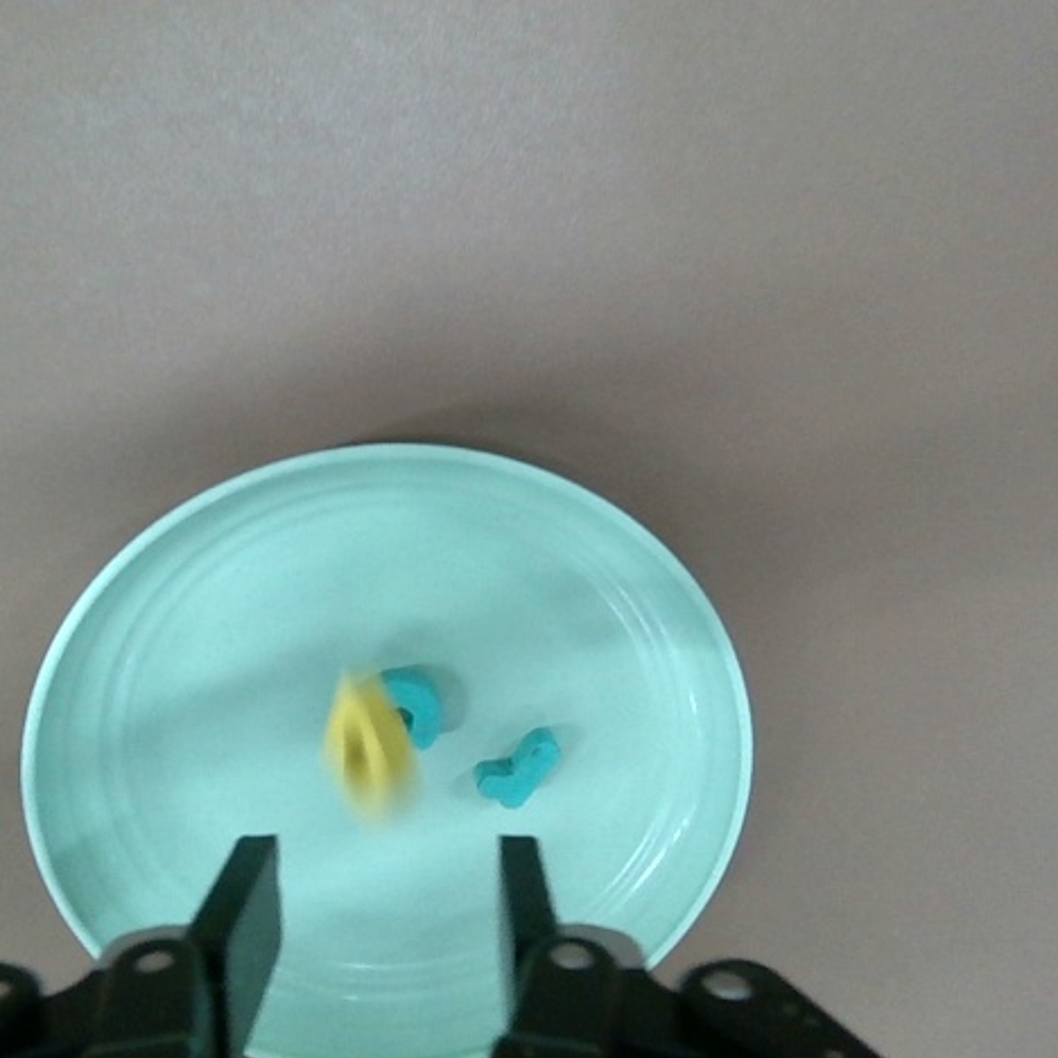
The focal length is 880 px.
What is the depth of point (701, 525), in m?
0.250
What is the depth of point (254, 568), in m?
0.234
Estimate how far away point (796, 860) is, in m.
0.290
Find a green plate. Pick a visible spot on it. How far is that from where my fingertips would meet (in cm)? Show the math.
Where the fingertips would meet: pixel (385, 883), depth ≈ 16.4 cm
Green plate: pixel (462, 564), depth ≈ 23.9 cm
Forward = object depth − fingertip depth = 23.9 − 16.4 = 7.5 cm
Right of the fingertips ≈ 1.6 cm
Down from the fingertips ≈ -5.9 cm
Total distance = √(forward² + right² + down²) = √(7.5² + 1.6² + (-5.9)²) = 9.7 cm
